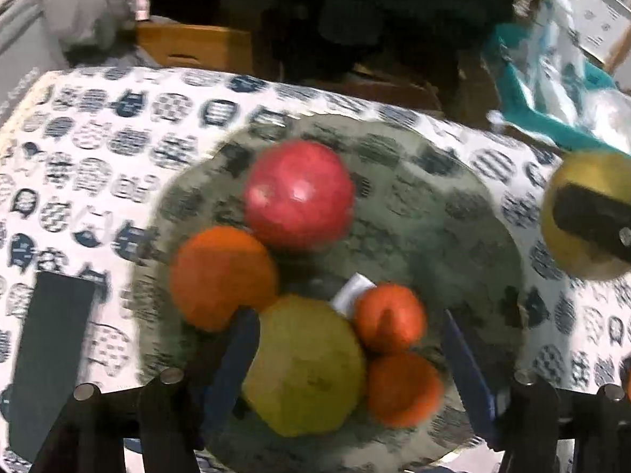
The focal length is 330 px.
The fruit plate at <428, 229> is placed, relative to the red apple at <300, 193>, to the right in this shot.
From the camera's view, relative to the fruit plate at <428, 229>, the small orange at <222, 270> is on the left.
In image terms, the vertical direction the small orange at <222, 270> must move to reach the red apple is up.
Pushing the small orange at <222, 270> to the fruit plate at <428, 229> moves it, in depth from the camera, farther
